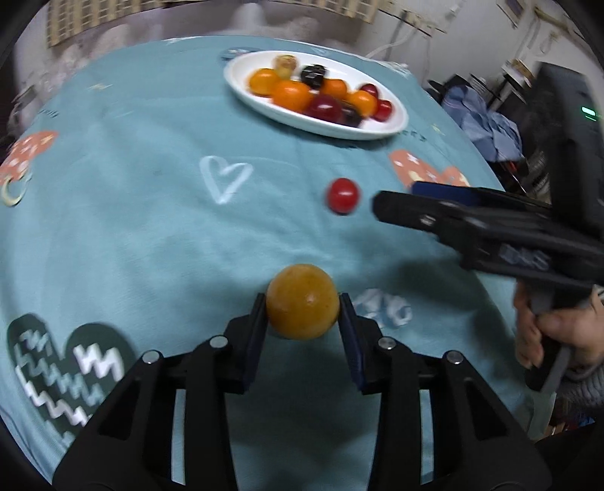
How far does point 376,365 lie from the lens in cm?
6.9

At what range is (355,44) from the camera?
2.539 feet

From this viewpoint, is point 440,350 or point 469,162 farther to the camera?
point 469,162

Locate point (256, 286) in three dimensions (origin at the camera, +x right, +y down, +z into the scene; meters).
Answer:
(-0.029, 0.030, 0.146)

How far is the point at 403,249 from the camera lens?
0.621 ft

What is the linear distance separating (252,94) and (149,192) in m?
0.178

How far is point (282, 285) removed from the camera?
105mm

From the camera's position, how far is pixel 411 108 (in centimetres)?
35.3

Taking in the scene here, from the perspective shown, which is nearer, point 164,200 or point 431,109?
point 164,200

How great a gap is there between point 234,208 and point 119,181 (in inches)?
4.49

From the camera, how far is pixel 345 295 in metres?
0.116

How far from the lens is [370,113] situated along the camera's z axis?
0.267 metres

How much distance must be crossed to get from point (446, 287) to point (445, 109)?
103.8 cm

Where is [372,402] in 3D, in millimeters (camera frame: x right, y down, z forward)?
(47, 108, 121)

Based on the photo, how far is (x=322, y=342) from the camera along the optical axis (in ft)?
0.451

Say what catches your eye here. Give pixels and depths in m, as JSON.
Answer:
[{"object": "white outline heart", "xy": [225, 178], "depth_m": 0.180}, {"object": "teal tablecloth", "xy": [133, 226], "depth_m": 0.140}, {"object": "yellow-orange round fruit", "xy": [302, 300], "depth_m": 0.100}, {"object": "tomato", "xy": [343, 195], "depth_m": 0.181}]

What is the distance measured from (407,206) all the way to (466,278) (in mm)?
152

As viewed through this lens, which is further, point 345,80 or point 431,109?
point 431,109
